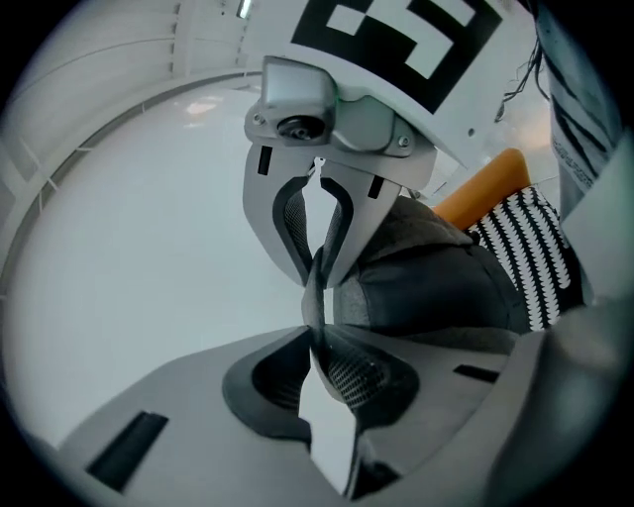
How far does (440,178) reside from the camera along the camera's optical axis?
122.8 centimetres

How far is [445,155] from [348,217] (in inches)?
76.08

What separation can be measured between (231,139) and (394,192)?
1.087m

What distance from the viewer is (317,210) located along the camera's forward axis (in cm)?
67.5

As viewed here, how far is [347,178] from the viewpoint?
0.309ft

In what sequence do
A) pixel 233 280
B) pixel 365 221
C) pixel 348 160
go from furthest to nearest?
pixel 233 280 > pixel 365 221 > pixel 348 160

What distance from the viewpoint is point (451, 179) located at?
1.180m

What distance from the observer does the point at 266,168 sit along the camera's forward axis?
0.092 meters

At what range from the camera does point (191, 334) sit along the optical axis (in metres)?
0.322

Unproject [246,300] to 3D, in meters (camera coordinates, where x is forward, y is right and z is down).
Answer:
(0.416, -0.218, 0.146)

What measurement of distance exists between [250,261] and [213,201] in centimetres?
31.0

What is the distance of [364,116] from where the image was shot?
0.068 metres

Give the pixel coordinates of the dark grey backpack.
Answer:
(426, 288)

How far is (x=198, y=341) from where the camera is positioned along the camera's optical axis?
323 mm

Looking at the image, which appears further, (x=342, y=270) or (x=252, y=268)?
(x=252, y=268)

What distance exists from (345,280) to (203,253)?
49.8cm

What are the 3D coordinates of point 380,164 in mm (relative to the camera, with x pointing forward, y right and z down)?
(85, 41, -57)

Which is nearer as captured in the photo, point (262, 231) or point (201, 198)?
point (262, 231)
